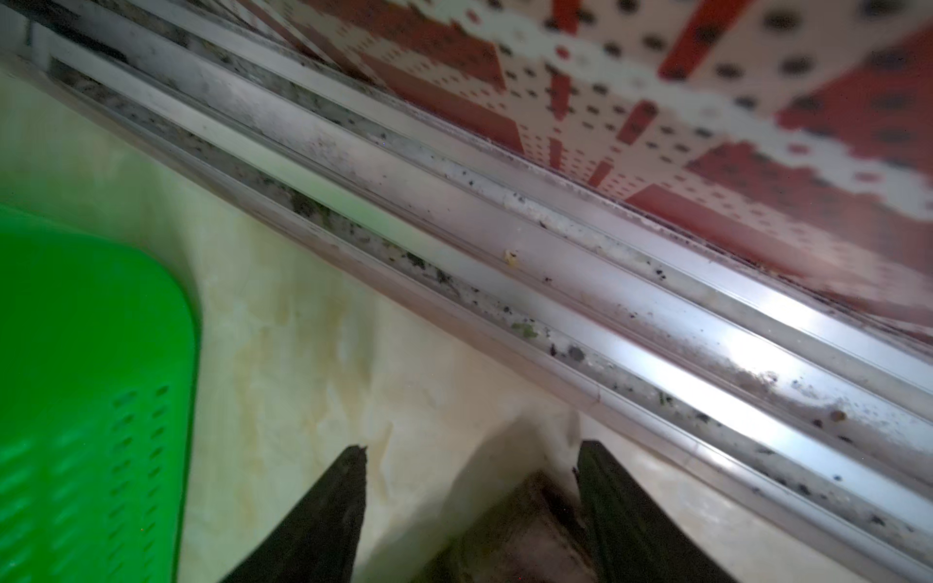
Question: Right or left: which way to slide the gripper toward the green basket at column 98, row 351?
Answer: left

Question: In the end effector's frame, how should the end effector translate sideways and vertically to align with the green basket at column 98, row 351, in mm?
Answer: 104 mm left / 32 mm up

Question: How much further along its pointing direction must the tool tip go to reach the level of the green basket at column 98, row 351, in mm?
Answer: 11 mm

